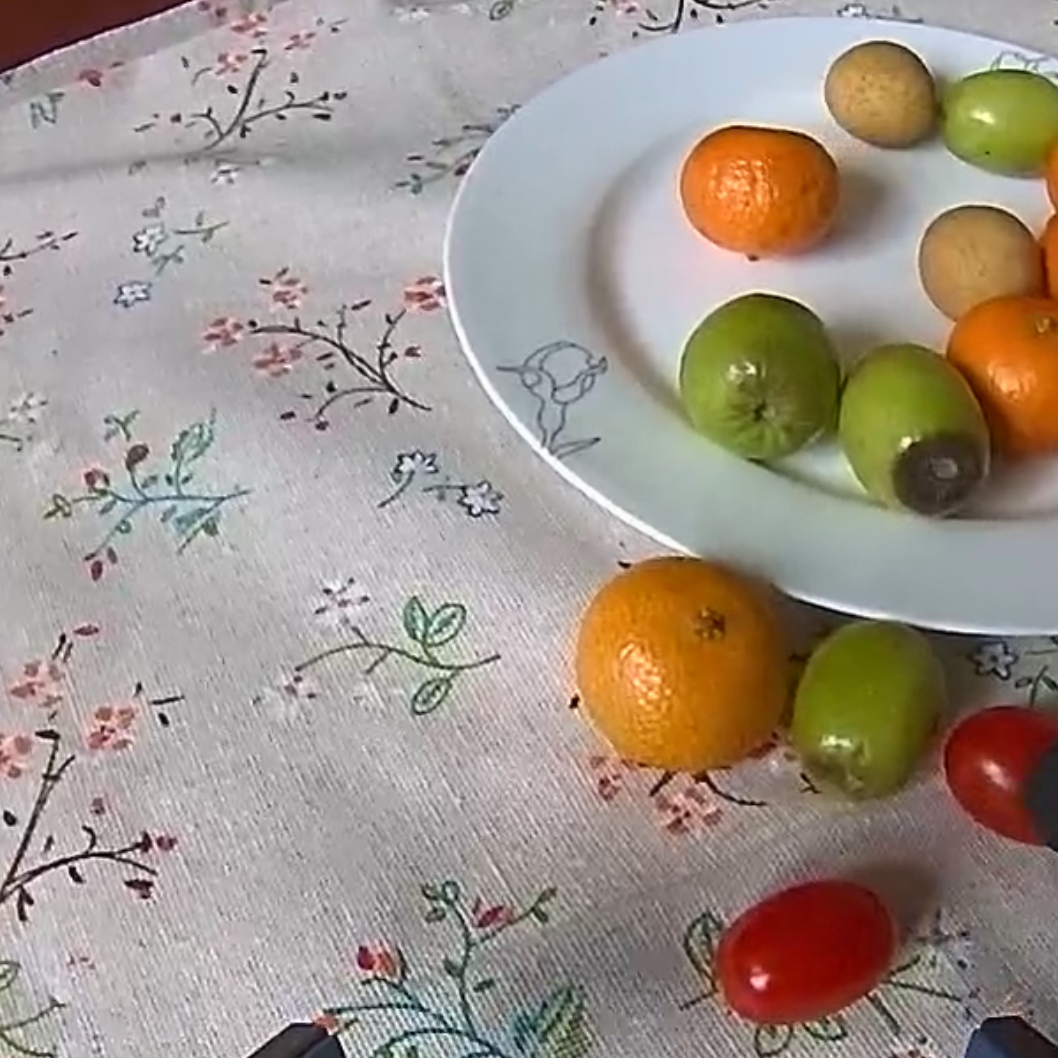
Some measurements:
Which way should the small red oval tomato at x=804, y=951 slide to reach the farther side edge of the photo, right or left?
1: right
2: left
-> 2
If the photo were rotated a quarter turn clockwise, would the small red oval tomato at x=804, y=951 end up nearer the top or bottom?
1: bottom
2: top
-> 1
